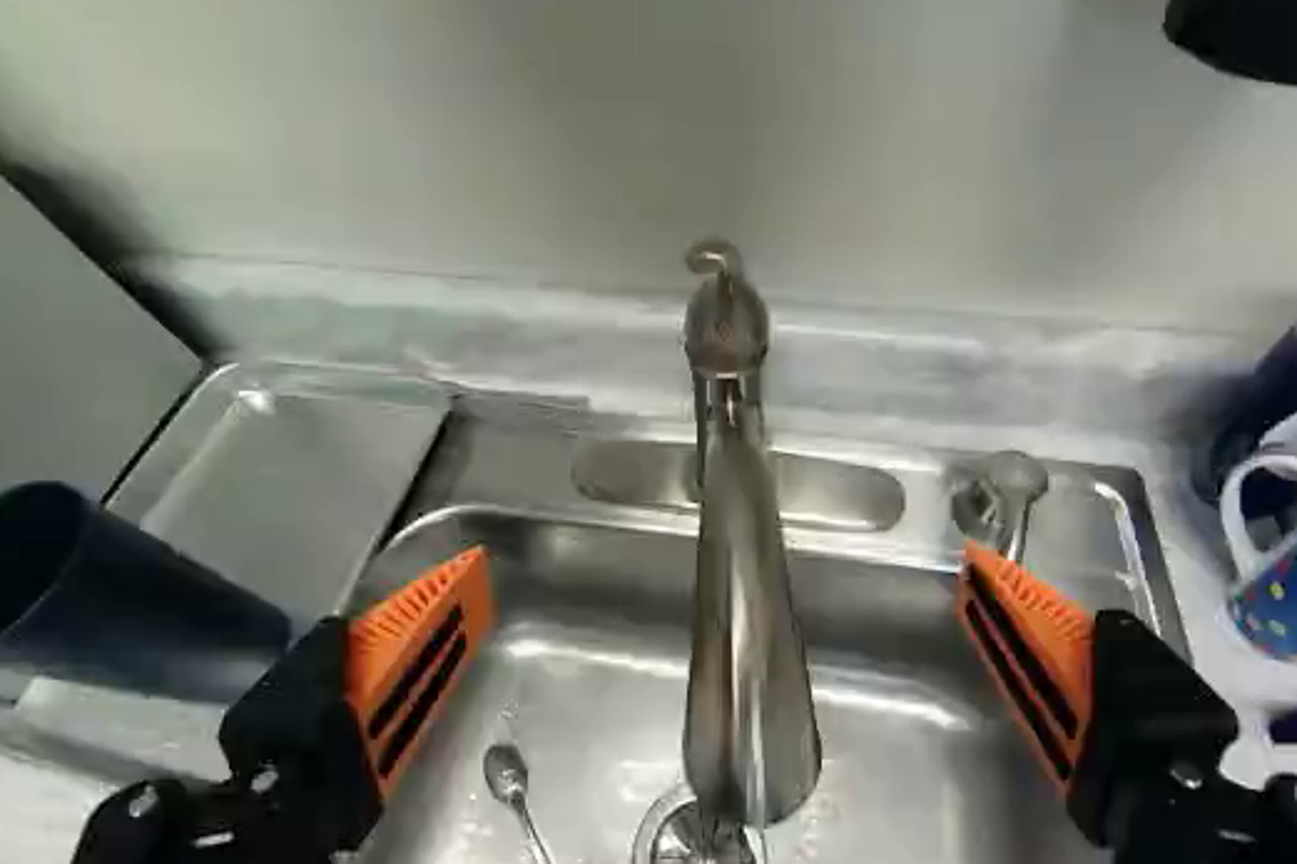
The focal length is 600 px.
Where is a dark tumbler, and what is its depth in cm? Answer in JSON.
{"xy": [90, 588], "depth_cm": 28.0}
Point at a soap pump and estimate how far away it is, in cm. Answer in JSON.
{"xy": [1004, 494], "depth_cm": 39.9}
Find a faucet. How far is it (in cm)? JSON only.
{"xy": [745, 648], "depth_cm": 21.0}
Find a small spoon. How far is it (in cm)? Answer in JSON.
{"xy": [531, 832], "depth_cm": 52.4}
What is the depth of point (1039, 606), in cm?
14.4
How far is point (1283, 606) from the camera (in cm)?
35.0
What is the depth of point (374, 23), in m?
0.33
